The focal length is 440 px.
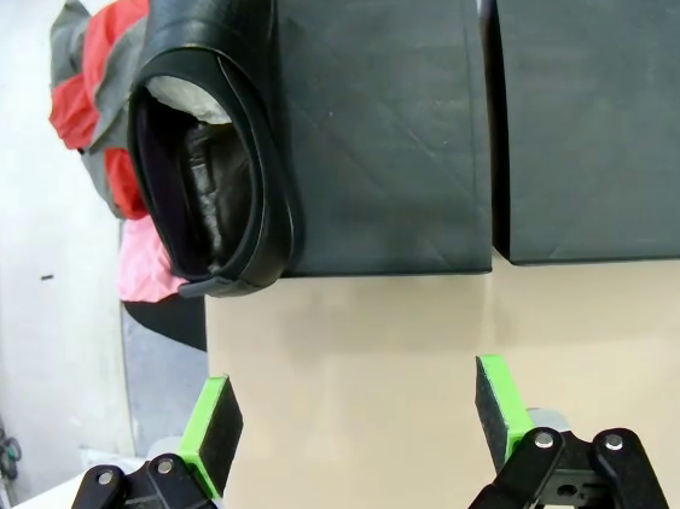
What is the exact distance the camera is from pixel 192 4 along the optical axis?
195mm

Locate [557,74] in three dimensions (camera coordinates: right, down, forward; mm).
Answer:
(134, -112, 233)

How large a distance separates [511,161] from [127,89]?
514 millimetres

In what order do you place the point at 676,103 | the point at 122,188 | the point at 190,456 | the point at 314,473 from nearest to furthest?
the point at 190,456 < the point at 676,103 < the point at 314,473 < the point at 122,188

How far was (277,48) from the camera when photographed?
26.6 centimetres

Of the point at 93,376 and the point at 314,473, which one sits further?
the point at 93,376

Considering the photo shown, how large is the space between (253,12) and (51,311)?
1781 millimetres

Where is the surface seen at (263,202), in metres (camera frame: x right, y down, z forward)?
(-0.036, -0.025, 0.205)

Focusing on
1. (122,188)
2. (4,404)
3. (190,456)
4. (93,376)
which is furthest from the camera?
(4,404)

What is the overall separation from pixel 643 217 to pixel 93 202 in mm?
1722

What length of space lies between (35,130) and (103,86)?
1.54 meters

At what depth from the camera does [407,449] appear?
0.33 m

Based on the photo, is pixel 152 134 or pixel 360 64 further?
pixel 360 64

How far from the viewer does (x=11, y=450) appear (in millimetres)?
1603

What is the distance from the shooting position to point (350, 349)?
347mm

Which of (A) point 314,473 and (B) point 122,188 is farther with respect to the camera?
(B) point 122,188

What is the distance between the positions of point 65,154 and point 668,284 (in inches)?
76.93

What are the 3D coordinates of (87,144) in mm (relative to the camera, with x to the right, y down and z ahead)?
(-446, -194, 668)

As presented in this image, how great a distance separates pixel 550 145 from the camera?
24.5 centimetres

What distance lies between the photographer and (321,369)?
35.2 centimetres

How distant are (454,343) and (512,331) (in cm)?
4.7

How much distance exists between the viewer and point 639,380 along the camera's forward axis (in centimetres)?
29.4

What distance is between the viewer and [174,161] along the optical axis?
0.24 metres
